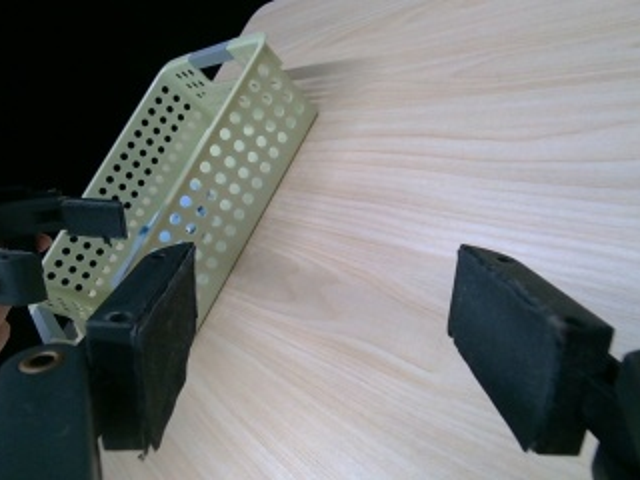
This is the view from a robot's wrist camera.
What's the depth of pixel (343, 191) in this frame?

roughly 32.1 cm

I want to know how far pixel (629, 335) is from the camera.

roughly 17.9 cm

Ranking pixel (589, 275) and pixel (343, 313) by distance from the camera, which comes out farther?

pixel (343, 313)

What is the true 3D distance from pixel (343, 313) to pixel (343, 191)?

roughly 9.6 cm

